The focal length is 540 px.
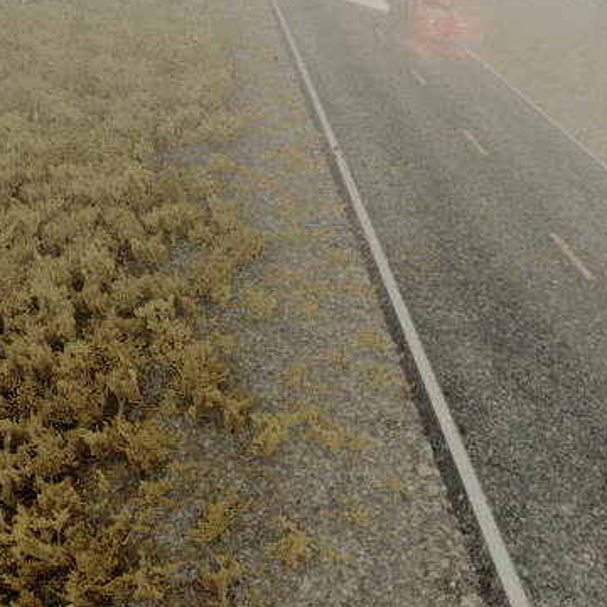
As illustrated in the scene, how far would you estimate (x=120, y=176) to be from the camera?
988 cm

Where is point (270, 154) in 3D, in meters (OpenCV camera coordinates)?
(-0.66, -2.98, 11.82)

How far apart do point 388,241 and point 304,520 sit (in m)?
5.58

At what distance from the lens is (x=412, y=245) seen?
9.42m

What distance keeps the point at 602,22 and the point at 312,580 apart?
1250 inches

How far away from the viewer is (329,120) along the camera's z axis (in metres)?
13.8

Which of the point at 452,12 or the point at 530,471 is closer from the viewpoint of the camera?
the point at 530,471

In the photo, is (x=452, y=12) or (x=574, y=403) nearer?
(x=574, y=403)

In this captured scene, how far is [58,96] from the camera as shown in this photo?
1205cm

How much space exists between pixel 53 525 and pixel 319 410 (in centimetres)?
294

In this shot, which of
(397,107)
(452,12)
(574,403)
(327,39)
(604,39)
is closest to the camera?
(574,403)

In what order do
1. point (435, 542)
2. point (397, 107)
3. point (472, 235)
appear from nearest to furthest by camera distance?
1. point (435, 542)
2. point (472, 235)
3. point (397, 107)

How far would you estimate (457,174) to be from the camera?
1203 cm

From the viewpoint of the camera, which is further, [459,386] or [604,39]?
[604,39]

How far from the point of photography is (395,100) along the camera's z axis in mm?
15531

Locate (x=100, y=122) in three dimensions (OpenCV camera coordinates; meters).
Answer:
(-4.19, -3.63, 12.02)

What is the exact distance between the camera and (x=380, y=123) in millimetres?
13947

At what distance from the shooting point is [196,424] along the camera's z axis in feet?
19.3

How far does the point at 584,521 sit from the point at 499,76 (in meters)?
18.2

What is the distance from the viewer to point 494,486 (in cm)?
551

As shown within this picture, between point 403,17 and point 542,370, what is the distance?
2021 centimetres

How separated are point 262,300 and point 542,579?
4.91m

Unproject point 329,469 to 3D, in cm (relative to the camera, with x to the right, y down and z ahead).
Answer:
(29, 181, 562)
